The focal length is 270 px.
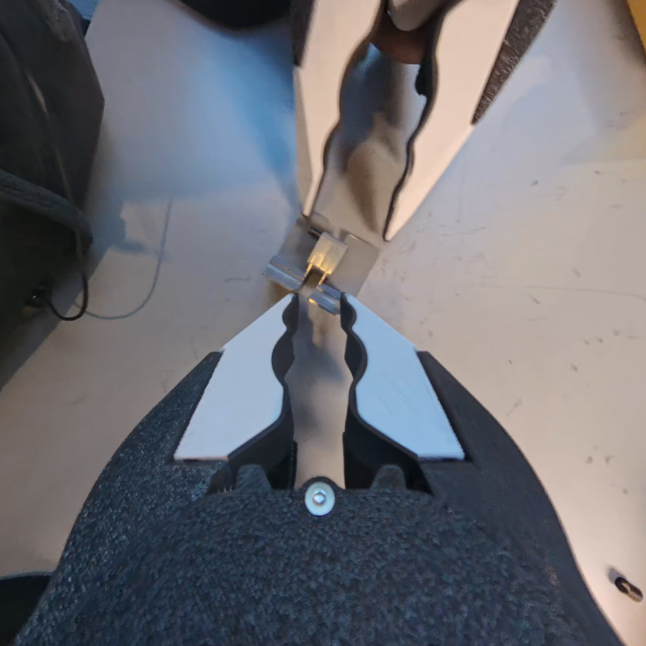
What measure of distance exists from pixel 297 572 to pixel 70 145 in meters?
0.198

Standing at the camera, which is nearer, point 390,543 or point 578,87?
point 390,543

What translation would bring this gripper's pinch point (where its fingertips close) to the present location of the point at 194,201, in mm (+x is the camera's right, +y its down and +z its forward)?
(-80, -61, 16)

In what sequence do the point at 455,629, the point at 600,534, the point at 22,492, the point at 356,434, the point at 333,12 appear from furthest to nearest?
the point at 600,534
the point at 22,492
the point at 333,12
the point at 356,434
the point at 455,629

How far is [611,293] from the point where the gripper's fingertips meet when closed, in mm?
197

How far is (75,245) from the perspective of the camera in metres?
0.148

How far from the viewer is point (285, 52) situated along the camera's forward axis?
0.621ft

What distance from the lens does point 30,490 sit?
138 millimetres

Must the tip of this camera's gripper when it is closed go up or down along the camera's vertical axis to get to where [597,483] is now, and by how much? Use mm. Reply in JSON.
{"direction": "down", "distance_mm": 111}

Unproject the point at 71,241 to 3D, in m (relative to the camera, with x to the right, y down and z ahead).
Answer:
(-0.135, -0.044, 0.145)

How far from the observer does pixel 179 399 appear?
0.076m

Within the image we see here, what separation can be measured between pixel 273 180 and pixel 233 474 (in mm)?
169

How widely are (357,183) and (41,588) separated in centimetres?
27.2

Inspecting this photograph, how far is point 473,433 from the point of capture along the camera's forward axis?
6.8 centimetres

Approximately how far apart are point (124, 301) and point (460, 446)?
178 millimetres

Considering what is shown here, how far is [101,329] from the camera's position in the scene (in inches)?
6.00

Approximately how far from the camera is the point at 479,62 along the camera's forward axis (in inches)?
4.42

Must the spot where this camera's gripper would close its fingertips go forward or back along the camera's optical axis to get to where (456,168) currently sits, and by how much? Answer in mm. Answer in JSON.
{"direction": "forward", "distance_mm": 35}

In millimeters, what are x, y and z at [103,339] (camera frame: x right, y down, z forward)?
(-123, 9, 152)

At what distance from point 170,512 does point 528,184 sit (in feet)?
0.849

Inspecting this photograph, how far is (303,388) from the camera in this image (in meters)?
0.157

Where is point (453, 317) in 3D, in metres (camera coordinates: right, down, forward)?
(0.082, -0.004, 0.171)

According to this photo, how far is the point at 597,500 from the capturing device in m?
0.161

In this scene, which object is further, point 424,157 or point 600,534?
point 600,534

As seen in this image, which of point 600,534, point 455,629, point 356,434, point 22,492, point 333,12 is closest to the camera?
point 455,629

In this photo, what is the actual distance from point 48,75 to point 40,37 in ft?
0.043

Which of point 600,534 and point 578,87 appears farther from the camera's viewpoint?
point 578,87
